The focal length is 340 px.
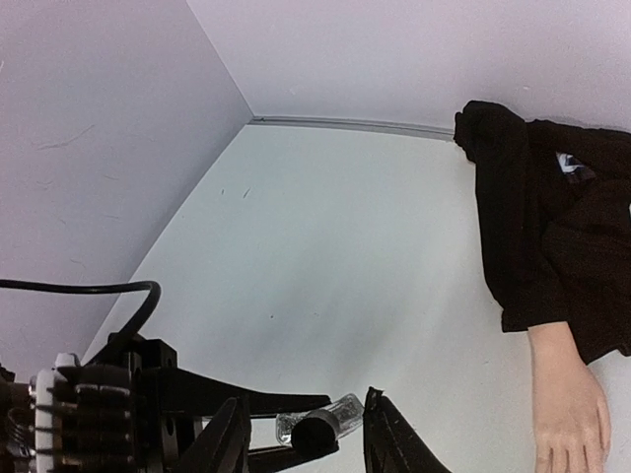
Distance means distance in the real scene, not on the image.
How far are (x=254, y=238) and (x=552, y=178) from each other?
1.511 ft

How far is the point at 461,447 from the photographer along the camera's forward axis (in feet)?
0.912

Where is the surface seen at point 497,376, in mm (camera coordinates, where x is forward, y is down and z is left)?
(305, 149, -203)

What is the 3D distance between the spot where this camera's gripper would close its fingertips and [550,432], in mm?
300

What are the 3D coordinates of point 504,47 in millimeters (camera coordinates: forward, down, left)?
(372, -267, -276)

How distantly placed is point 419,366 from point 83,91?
0.664 meters

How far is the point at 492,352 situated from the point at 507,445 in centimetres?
10.6

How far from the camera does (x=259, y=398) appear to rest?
13.9 centimetres

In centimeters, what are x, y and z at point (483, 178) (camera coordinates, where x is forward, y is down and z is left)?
(39.9, -7.7, -22.8)

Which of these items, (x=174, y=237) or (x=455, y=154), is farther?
(x=174, y=237)

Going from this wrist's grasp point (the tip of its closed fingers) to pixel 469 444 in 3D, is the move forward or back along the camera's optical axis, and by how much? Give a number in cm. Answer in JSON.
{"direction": "forward", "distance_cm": 18.3}

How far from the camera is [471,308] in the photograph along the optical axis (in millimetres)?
359

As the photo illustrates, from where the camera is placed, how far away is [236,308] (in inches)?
18.98

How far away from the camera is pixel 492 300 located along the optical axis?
1.164 feet

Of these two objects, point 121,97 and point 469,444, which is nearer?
point 469,444

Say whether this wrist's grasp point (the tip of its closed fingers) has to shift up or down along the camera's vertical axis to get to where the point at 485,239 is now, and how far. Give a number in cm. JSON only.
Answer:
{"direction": "up", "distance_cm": 4.8}

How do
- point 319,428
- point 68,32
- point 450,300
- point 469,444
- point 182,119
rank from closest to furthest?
point 319,428 < point 469,444 < point 450,300 < point 68,32 < point 182,119

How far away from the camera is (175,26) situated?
0.570 meters

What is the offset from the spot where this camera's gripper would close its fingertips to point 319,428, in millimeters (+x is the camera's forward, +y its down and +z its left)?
(38, 32, -3)

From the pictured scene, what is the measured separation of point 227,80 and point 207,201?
306mm

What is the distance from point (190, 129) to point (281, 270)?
403 millimetres

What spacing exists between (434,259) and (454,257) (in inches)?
1.02

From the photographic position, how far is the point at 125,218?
0.604 metres

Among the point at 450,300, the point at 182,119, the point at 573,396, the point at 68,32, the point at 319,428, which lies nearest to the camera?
the point at 319,428

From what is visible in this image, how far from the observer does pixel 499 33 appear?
0.359m

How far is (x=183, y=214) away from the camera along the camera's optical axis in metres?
0.661

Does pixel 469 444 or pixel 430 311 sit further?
pixel 430 311
